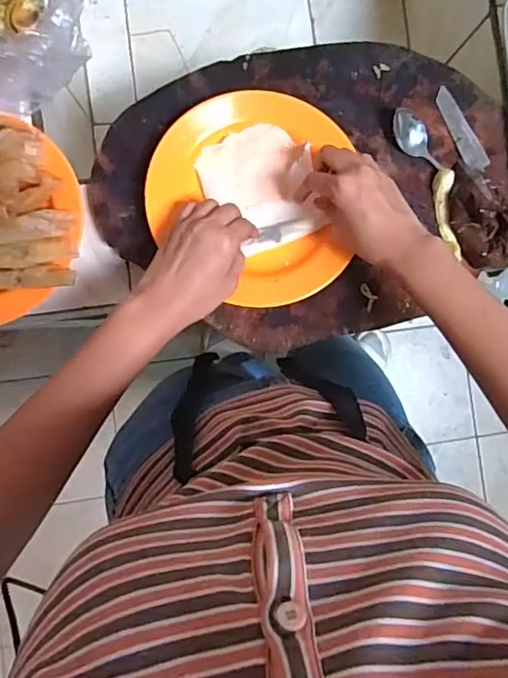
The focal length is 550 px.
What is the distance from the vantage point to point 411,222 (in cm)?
46.1

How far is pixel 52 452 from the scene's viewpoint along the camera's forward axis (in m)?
0.413

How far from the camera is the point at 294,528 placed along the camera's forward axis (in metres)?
0.258

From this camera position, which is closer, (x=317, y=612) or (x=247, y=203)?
(x=317, y=612)

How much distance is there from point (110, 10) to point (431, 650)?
36.56 inches

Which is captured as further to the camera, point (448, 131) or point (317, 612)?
point (448, 131)

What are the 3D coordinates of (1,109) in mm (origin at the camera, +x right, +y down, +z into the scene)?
(-244, -225, 529)

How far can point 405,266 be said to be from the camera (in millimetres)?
456

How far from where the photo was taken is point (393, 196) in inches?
18.50

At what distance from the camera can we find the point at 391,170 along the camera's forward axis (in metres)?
0.560

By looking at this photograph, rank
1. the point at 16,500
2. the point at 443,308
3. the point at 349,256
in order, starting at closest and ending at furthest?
the point at 16,500 < the point at 443,308 < the point at 349,256

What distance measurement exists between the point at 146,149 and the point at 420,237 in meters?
0.289

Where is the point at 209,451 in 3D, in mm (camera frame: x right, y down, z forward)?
(-32, 83, 428)

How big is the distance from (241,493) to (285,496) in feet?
0.070

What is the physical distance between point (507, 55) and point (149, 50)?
55.4 centimetres

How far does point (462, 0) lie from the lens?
65.8 cm

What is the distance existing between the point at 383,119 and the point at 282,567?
1.573 ft

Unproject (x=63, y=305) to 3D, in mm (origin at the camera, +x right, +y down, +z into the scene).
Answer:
(-190, -36, 566)

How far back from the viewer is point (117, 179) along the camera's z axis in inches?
21.45

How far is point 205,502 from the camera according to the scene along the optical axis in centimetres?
27.7

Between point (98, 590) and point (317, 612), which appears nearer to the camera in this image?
point (317, 612)

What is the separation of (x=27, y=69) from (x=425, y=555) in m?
0.516

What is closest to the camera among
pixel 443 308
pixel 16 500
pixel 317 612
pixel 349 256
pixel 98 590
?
pixel 317 612
